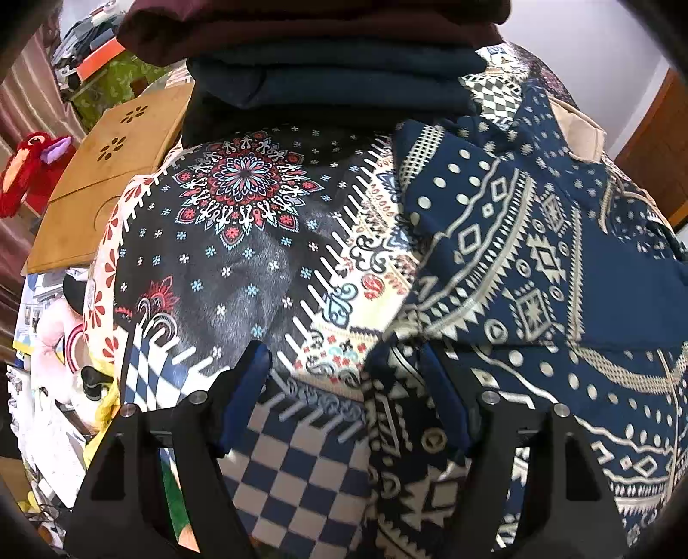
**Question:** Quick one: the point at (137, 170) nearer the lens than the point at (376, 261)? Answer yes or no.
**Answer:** No

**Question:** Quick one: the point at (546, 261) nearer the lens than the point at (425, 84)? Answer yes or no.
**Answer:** Yes

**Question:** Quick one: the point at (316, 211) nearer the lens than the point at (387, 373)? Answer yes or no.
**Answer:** No

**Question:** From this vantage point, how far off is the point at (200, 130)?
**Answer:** About 190 mm

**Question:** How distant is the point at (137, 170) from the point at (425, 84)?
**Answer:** About 438 mm

